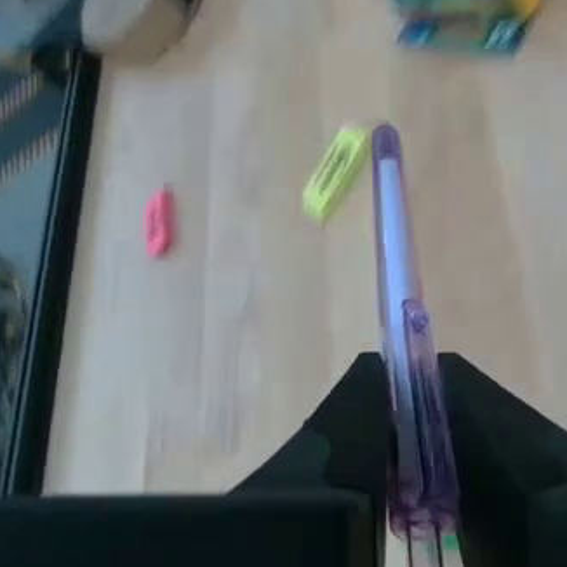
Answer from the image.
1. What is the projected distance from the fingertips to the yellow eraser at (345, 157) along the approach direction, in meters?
Looks like 0.199m.
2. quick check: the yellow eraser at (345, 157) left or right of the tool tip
My answer: left.
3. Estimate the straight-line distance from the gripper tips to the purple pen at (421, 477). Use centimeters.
About 2.6cm.
